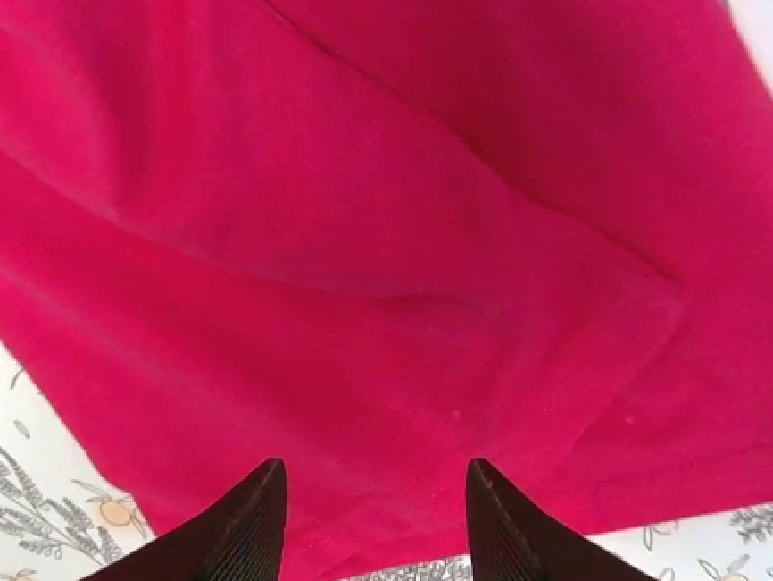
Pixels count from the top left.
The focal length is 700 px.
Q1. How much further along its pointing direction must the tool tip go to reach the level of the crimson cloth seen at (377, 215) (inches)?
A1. 2.7 in

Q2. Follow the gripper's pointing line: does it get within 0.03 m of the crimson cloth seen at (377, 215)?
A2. Yes

